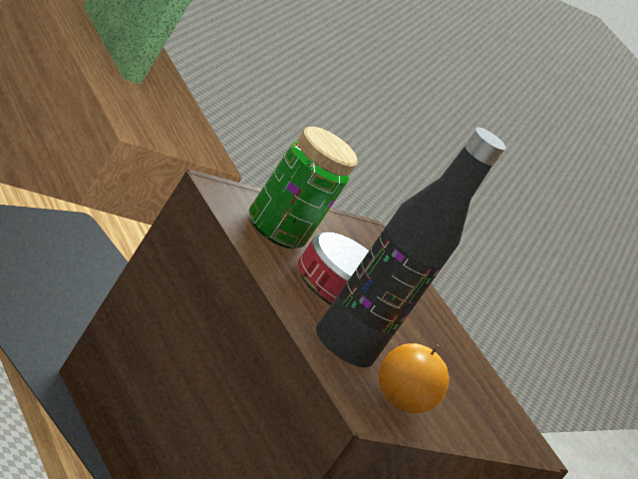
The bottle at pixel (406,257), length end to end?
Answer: ~0.24 meters
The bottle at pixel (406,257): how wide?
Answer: ~0.06 meters
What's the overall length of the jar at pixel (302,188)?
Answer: ~0.11 meters
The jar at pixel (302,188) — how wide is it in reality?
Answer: ~0.06 meters
